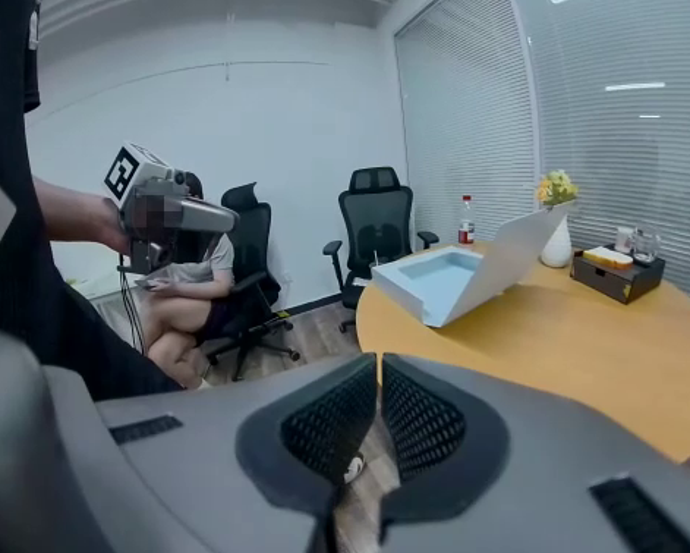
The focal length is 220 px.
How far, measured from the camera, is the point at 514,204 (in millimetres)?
923

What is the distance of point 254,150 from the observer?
59.51 inches

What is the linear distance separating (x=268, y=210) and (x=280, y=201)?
38.5 centimetres

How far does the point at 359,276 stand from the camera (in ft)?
4.864

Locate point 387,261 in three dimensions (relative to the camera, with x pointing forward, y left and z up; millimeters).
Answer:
(1571, -305, 104)

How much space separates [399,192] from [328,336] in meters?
1.197

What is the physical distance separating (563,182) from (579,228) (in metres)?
0.418

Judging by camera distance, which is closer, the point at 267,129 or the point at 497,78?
the point at 497,78

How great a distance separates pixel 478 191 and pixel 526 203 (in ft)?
1.074

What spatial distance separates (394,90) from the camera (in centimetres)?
146.4

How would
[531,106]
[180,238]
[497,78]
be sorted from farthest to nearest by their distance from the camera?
1. [497,78]
2. [531,106]
3. [180,238]

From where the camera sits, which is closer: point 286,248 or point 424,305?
point 424,305

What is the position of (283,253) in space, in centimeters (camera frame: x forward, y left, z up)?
(184.0, 51.6, 18.9)

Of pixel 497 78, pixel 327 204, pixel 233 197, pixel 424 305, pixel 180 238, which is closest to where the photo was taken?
pixel 180 238

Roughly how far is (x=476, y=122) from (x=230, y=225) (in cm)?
140.1

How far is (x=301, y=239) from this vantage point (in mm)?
1851

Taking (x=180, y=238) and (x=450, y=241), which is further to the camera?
(x=450, y=241)

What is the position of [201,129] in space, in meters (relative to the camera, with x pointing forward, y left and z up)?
(1.344, 1.134, 1.049)

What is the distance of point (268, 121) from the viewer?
1.462m

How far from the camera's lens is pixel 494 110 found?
820 millimetres

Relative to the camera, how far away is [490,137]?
2.995 ft

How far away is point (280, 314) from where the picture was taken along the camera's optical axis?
1991mm

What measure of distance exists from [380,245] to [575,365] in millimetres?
1377
